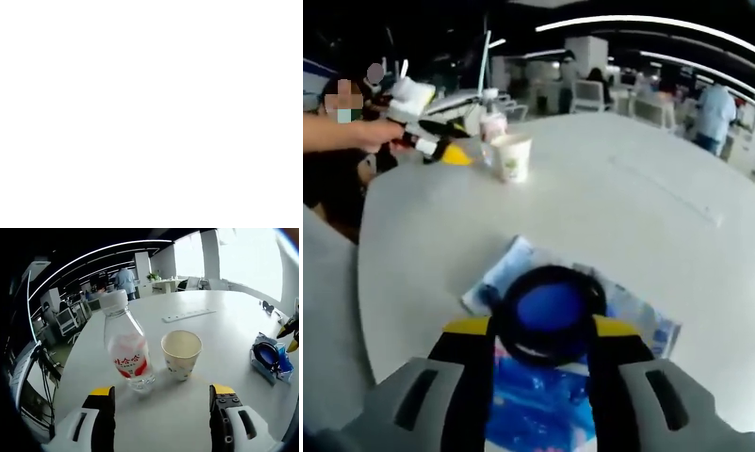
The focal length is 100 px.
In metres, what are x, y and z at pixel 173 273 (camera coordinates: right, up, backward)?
(1.003, 2.974, -3.747)

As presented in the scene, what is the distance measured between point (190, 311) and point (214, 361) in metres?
0.32

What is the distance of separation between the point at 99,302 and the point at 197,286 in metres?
2.68

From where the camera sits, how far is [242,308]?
1.498 ft

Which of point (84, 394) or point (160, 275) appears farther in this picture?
point (160, 275)

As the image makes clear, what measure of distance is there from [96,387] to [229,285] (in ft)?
9.44

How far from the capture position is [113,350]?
115 millimetres

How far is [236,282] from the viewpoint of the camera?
1424mm

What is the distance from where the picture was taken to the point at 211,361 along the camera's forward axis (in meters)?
0.21

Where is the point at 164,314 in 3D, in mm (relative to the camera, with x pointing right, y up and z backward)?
(72, 125, -476)

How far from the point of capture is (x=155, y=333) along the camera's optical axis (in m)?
0.35

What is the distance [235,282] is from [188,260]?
6.592 feet

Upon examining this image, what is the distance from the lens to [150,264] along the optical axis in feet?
17.24

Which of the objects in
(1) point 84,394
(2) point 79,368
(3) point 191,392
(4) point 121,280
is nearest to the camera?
(3) point 191,392

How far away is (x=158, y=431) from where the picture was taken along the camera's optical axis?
4.54 inches

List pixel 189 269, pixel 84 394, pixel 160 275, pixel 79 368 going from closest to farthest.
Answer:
pixel 84 394 → pixel 79 368 → pixel 189 269 → pixel 160 275

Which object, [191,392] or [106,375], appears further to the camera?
[106,375]

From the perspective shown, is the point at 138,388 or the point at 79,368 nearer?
the point at 138,388

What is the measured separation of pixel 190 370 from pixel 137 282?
5046mm

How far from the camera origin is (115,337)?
111 mm

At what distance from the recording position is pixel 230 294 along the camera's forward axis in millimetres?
833

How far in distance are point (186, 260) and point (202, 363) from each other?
4106 millimetres

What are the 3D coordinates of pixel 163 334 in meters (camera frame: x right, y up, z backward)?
(0.046, 0.019, -0.338)
